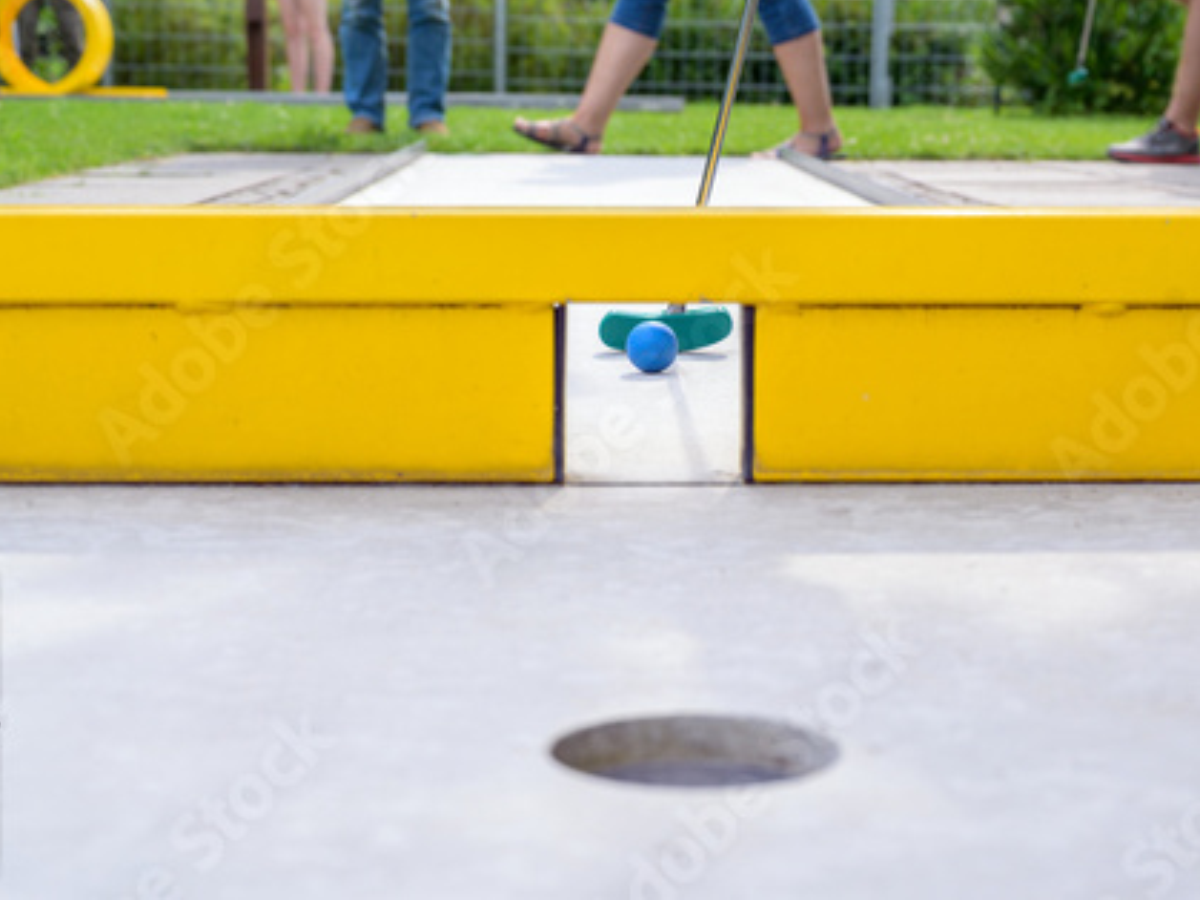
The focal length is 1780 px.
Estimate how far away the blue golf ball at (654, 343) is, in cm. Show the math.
Opposite edges: (625, 347), (678, 347)
True span ≈ 7.8 cm
Apparent span = 678 - 625 = 53 px
Distance = focal length · true span / apparent span = 1780 · 7.8 / 53 = 262.0 cm
